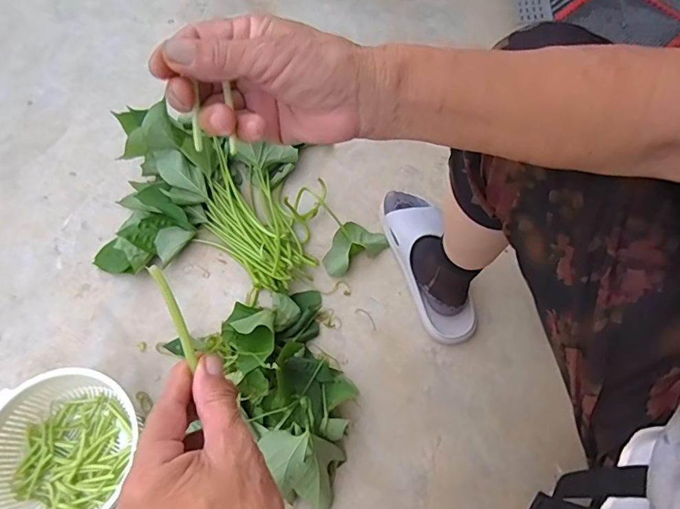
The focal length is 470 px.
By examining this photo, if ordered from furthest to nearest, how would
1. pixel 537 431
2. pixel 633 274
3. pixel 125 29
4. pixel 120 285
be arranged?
pixel 125 29 → pixel 120 285 → pixel 537 431 → pixel 633 274

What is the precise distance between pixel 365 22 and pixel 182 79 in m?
0.897

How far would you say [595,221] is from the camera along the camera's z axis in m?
0.376

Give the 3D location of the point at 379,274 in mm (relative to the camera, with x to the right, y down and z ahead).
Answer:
(66, 34, 796)

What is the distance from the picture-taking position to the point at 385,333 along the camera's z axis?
0.758 m

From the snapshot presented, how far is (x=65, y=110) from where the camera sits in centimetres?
95.7

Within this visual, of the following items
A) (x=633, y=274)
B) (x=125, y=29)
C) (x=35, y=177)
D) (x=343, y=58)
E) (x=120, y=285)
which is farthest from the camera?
(x=125, y=29)

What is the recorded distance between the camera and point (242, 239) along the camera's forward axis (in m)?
0.808

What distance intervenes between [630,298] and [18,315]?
0.865 metres

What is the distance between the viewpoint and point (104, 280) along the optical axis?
803 mm

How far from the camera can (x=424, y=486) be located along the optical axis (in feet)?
2.219

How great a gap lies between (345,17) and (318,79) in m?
0.891

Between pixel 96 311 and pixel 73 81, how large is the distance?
20.31 inches

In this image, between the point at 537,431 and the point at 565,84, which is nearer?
the point at 565,84

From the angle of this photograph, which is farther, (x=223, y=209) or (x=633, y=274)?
(x=223, y=209)

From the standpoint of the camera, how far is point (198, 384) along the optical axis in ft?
0.893

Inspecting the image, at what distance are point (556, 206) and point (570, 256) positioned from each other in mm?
48

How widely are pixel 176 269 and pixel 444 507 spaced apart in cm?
55.2

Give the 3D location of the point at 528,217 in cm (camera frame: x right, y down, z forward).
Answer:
(16.4, -3.3, 41.3)

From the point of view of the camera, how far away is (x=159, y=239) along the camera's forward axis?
31.47 inches

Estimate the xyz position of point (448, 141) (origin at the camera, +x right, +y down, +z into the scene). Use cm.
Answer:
(7.4, -7.8, 32.5)

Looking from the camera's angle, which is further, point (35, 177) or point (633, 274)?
point (35, 177)

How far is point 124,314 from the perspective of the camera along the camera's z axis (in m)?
0.776
